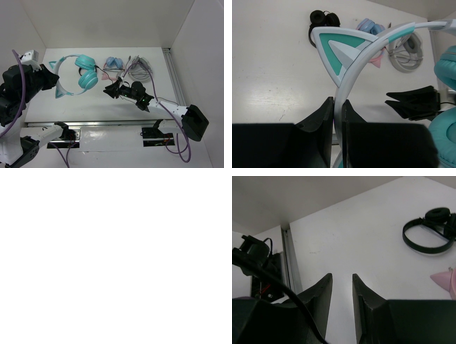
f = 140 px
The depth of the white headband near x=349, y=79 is 11.7 centimeters.
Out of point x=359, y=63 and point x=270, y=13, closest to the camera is point x=359, y=63.
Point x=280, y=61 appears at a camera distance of 53.9 centimeters.
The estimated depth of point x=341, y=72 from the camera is 11.5 centimeters.
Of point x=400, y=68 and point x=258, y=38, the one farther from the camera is point x=400, y=68.
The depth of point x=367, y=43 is 10.9 centimeters.
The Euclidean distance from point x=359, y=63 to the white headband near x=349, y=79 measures 1.5 centimeters.
